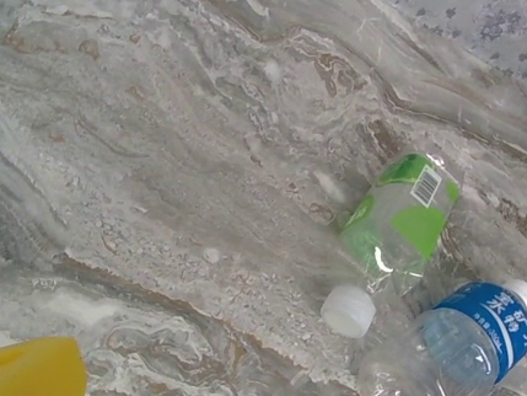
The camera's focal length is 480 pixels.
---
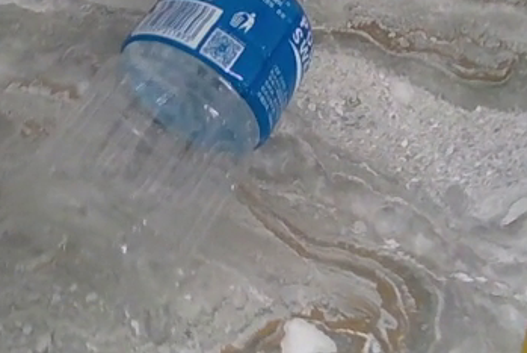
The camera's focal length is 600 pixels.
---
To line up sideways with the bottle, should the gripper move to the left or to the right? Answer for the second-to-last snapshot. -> right
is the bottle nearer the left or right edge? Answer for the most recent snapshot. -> left
